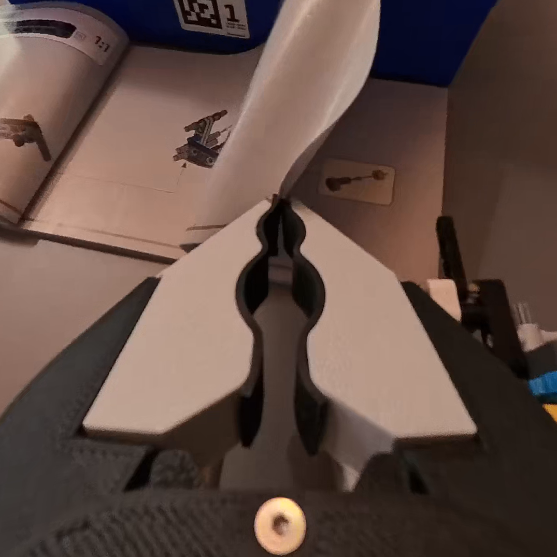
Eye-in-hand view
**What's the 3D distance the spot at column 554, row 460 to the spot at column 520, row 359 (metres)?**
about 0.070 meters

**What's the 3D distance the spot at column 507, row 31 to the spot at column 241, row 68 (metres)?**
about 0.161 meters

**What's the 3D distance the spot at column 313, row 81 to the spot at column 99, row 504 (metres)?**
about 0.125 meters

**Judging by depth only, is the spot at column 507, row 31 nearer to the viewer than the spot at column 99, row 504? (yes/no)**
no

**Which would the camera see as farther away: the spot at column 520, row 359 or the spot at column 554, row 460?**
the spot at column 520, row 359

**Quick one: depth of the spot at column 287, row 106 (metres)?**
about 0.134 meters

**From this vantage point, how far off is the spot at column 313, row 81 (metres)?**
about 0.131 meters

